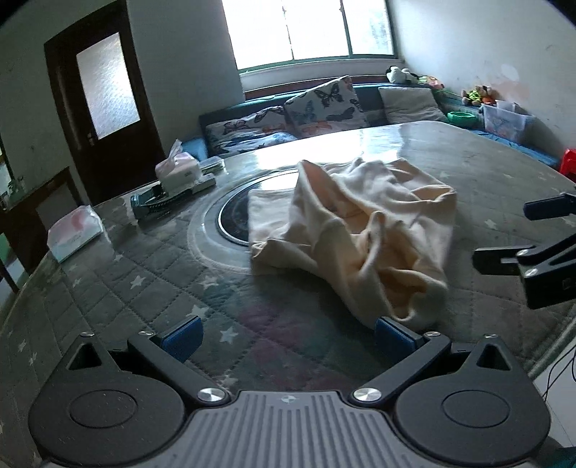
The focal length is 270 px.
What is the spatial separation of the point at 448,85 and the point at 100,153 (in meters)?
3.56

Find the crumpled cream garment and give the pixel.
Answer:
[355,230]

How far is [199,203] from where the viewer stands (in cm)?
44.4

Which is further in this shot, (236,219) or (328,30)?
(328,30)

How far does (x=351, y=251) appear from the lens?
0.682ft

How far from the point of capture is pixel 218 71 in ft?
5.75

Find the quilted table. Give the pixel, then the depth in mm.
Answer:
(108, 288), 292 mm

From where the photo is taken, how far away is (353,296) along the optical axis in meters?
0.19

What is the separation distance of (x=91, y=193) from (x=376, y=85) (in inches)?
111.73

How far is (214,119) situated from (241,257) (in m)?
1.96

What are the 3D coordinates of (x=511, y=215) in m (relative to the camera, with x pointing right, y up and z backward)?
(0.300, 0.051, -0.267)

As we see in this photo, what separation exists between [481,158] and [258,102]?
187.0 cm

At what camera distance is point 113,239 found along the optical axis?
1.336ft

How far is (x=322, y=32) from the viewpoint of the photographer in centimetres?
225.8

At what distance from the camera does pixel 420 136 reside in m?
0.59

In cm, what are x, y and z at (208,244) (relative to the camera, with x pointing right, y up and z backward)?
(-10.5, 1.1, -33.5)

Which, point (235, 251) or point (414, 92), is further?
point (414, 92)

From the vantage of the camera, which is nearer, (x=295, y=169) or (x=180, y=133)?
(x=295, y=169)

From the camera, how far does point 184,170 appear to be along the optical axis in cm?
49.9
